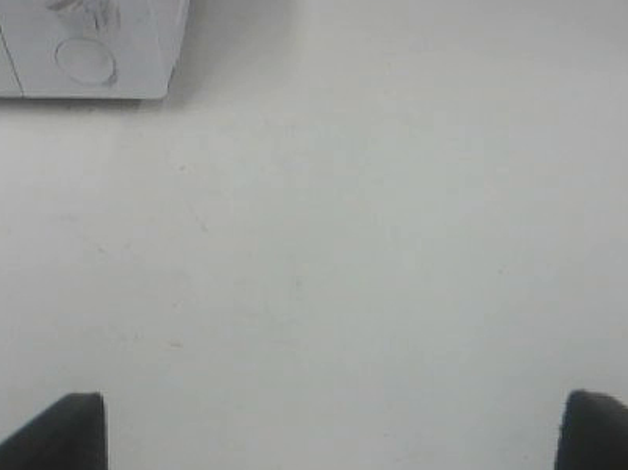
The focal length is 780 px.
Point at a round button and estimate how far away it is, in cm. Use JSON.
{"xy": [85, 60], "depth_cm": 48.8}
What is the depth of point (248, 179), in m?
0.491
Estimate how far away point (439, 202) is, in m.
0.481
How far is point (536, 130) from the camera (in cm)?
52.4
